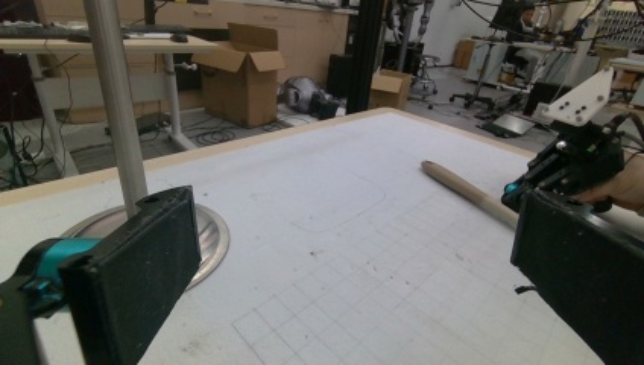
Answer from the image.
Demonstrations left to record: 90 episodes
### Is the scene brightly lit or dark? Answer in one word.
Bright

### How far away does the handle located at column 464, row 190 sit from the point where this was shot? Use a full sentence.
The camera's distance to the handle located at column 464, row 190 comes out to 0.44 metres.

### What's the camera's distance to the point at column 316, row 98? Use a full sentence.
The point at column 316, row 98 has a depth from the camera of 2.56 metres.

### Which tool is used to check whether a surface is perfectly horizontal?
A spirit level

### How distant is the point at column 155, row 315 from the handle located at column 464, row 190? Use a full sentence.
From the handle located at column 464, row 190 to the point at column 155, row 315 it is 0.43 metres.

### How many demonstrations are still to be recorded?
90 episodes

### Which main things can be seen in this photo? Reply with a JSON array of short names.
["white tabletop", "metal pole with round base", "wooden stick", "black gripper fingers", "cardboard boxes", "desk"]

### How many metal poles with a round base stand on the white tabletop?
There is one metal pole with a round base on the tabletop.

